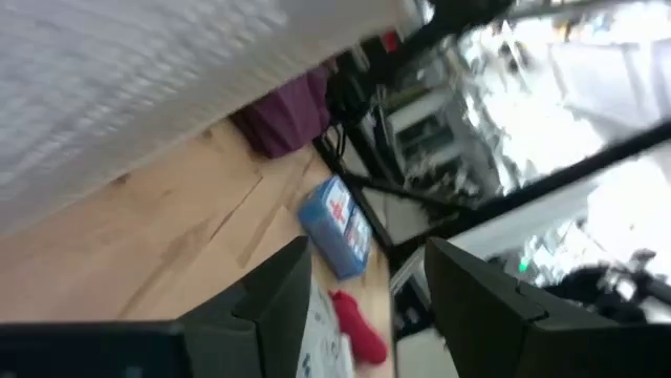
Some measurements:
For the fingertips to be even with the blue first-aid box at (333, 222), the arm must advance 32 centimetres.
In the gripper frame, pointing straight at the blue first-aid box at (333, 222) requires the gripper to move down.
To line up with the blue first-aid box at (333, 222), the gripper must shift left.
